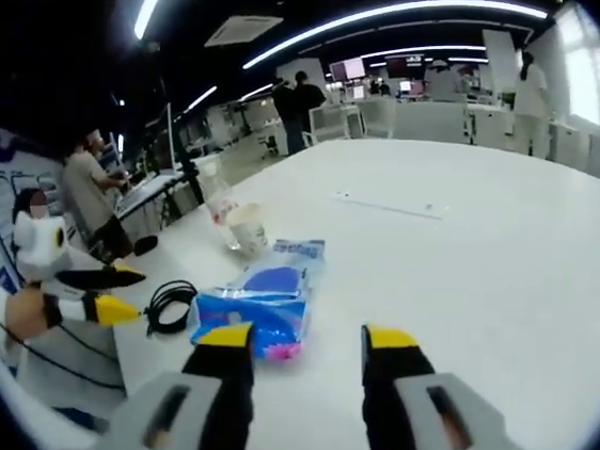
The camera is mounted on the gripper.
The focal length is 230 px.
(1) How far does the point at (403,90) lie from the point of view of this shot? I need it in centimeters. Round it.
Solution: The depth is 259 centimeters.
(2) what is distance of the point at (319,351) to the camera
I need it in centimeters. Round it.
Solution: 22 centimeters or so.
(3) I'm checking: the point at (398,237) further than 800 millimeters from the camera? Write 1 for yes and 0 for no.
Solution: 0
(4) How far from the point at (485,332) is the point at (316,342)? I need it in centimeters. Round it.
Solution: roughly 20 centimeters
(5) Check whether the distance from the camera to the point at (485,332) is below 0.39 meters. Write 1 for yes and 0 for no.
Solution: 1
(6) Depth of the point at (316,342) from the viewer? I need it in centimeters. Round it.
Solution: 23 centimeters, roughly.
